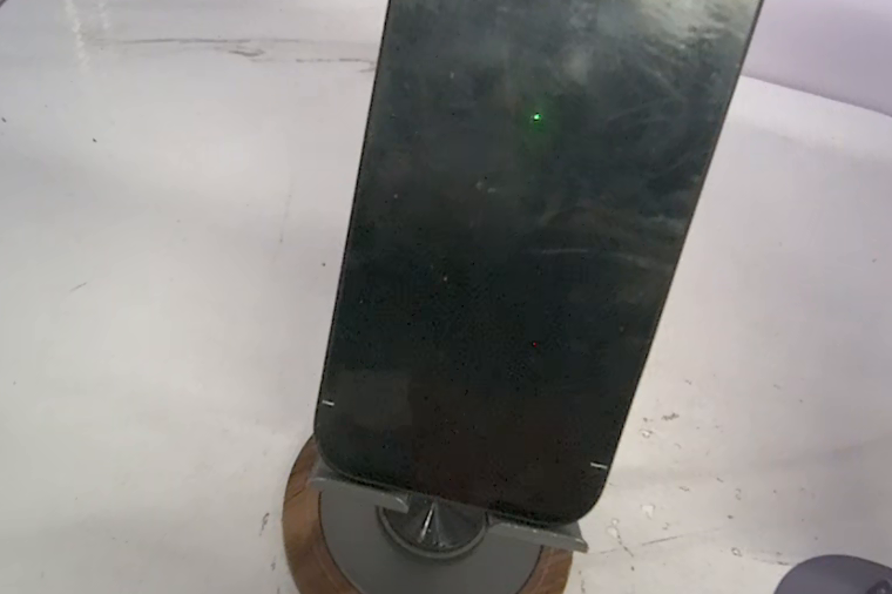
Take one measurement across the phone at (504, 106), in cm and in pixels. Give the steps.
Real span ≈ 7.0 cm
Endpoints: (375, 76), (710, 156)
Span in pixels = √((710 - 375)² + (156 - 76)²) = 344 px
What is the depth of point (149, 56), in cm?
37.5
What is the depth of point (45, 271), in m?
0.30
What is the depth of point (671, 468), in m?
0.28
